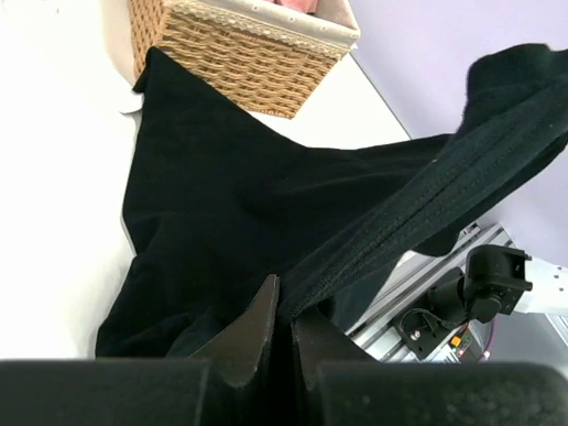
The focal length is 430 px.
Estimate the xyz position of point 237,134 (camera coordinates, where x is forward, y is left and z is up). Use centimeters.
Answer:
(58.2, 6.3, 10.4)

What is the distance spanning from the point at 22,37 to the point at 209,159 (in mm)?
267

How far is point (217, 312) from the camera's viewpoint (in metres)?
0.424

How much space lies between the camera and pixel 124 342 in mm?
394

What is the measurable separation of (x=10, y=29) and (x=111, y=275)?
336mm

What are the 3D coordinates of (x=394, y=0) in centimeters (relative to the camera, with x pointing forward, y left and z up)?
(87.9, -22.4, 42.9)

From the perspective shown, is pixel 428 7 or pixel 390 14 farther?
pixel 390 14

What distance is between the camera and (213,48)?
1.783ft

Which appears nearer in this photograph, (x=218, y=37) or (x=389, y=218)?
(x=389, y=218)

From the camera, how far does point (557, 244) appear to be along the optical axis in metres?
0.792

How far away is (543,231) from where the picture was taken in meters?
0.805

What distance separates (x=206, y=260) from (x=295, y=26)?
30.3 cm

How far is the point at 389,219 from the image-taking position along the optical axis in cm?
12.5

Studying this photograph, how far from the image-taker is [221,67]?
57.5cm

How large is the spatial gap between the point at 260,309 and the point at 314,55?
0.540 m

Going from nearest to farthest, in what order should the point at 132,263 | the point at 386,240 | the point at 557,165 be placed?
1. the point at 386,240
2. the point at 132,263
3. the point at 557,165

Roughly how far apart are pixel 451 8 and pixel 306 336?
880 mm

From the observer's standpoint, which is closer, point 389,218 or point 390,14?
point 389,218

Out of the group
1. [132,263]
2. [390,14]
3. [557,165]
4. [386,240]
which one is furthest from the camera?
[390,14]

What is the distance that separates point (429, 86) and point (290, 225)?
56.2cm

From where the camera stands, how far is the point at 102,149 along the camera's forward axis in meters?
0.509

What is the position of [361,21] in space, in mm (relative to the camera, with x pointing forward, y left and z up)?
(945, -169, 415)

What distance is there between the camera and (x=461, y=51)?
0.814 m
